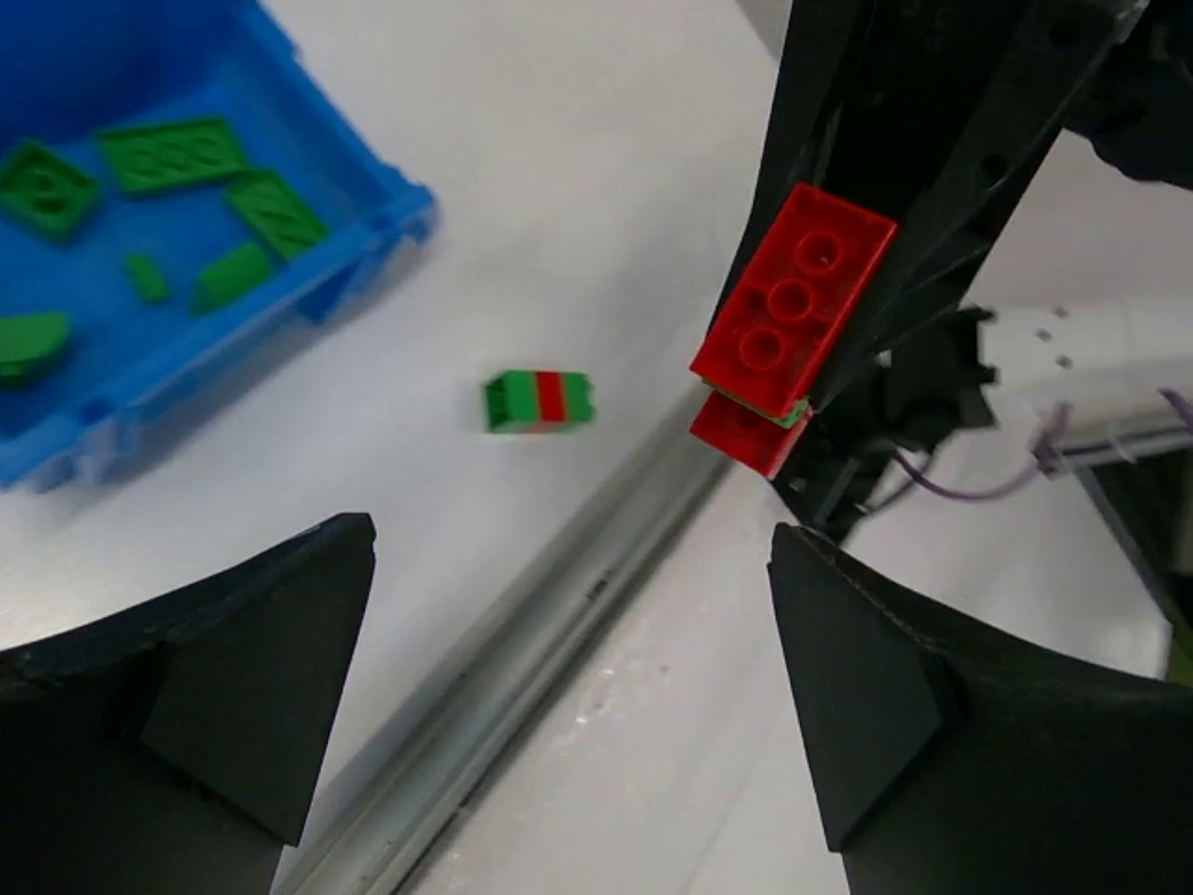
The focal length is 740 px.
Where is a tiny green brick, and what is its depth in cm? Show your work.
Location: (246, 265)
Endpoints: (194, 301), (268, 253)
Size in pixels = √((268 − 194)² + (301 − 253)²) = 88 px
Physical size ≈ 4.1 cm
Distance from the camera = focal length × physical size / size in pixels = 740 × 4.1 / 88 = 34.5 cm
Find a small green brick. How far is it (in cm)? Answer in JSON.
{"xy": [258, 196], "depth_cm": 38.6}
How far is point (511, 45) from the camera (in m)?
0.53
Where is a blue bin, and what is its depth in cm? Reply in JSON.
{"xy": [88, 66], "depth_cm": 31.9}
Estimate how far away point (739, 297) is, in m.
0.22
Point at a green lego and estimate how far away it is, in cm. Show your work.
Location: (47, 194)
Endpoints: (22, 222), (64, 159)
Size in pixels = √((64 − 22)² + (222 − 159)²) = 76 px
Physical size ≈ 3.5 cm
Distance from the camera = focal length × physical size / size in pixels = 740 × 3.5 / 76 = 34.1 cm
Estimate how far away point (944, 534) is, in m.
0.68
